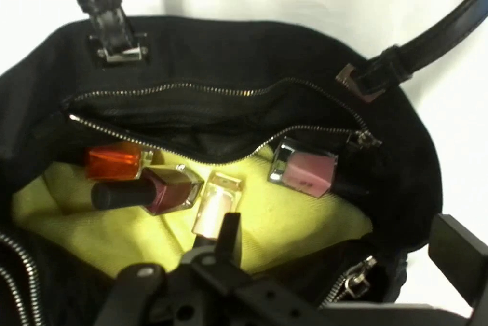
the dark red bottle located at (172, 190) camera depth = 9.6 inches.
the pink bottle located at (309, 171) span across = 1.8 inches.
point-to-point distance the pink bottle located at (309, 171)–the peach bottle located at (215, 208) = 2.9 inches.
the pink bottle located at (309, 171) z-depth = 9.7 inches.
